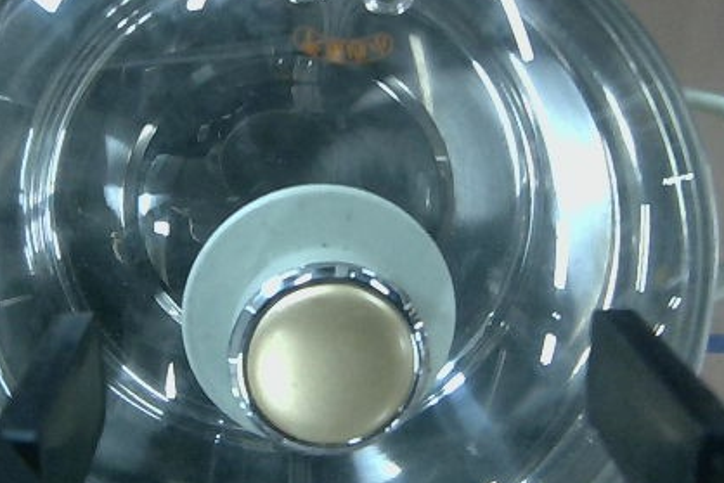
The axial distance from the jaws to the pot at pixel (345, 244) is 0.030 m.
